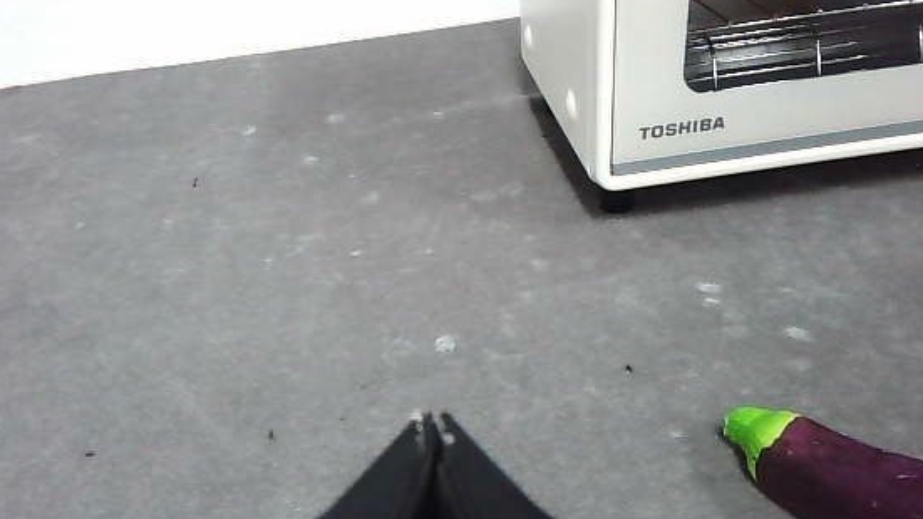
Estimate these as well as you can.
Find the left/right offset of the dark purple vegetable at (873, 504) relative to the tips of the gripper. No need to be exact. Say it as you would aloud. Right: one hundred twenty-four millimetres
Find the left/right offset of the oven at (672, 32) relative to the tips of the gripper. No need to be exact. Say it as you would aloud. Right: one hundred six millimetres
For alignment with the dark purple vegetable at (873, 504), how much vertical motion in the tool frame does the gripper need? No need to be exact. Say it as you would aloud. Down: sixty-three millimetres
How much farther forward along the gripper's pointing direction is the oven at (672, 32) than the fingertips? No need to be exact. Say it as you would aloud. Two hundred fifty-five millimetres
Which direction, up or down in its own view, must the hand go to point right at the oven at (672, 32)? Up
